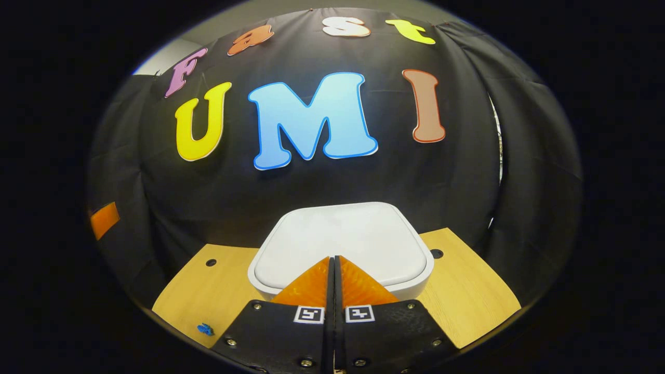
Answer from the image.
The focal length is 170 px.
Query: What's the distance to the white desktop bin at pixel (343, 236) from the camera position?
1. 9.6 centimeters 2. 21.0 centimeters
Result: 2.
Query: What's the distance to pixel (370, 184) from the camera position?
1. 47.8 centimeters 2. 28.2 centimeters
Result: 1.
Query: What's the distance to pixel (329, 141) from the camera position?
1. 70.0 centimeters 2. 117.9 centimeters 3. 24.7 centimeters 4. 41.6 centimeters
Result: 4.
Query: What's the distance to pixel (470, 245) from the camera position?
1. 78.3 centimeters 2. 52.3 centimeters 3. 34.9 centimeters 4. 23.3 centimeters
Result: 2.
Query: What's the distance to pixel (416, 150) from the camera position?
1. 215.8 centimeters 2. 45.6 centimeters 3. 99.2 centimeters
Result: 2.
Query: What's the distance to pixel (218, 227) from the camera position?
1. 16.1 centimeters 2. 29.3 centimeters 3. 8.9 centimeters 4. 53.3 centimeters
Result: 4.
